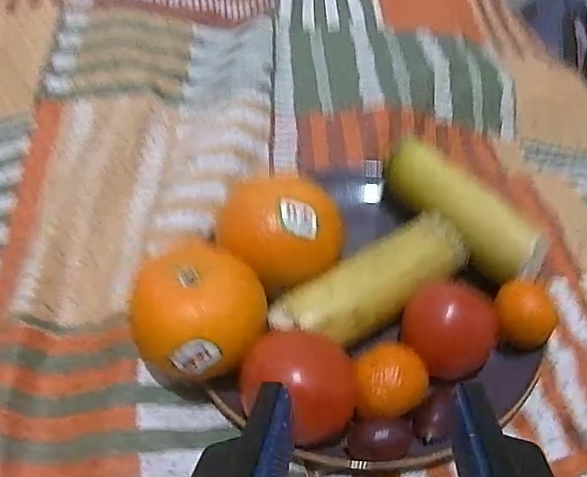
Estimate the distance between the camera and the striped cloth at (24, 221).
By my estimate, the striped cloth at (24, 221) is 32.3 cm from the camera.
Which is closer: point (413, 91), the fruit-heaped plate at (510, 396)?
Looking at point (413, 91) and the fruit-heaped plate at (510, 396), the camera sits closer to the fruit-heaped plate at (510, 396).
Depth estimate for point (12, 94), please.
In camera coordinates, point (12, 94) has a depth of 38.3 cm.
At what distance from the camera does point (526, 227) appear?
Point (526, 227) lies at roughly 26.3 cm from the camera.
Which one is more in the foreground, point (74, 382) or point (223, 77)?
Between point (74, 382) and point (223, 77), the one closer to the camera is point (74, 382).
